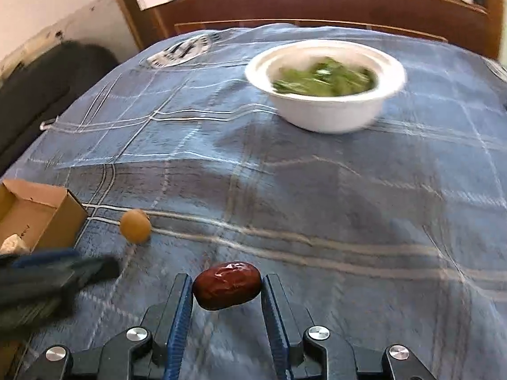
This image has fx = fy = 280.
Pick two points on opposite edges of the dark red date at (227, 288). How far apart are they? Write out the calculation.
Real size ≈ 1.9 cm
Endpoints: (221, 264), (232, 306)
Apparent size = sqrt((232 - 221)^2 + (306 - 264)^2) = 43 px
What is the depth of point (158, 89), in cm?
39.7
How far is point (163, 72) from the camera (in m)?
0.433
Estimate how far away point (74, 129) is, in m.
0.395
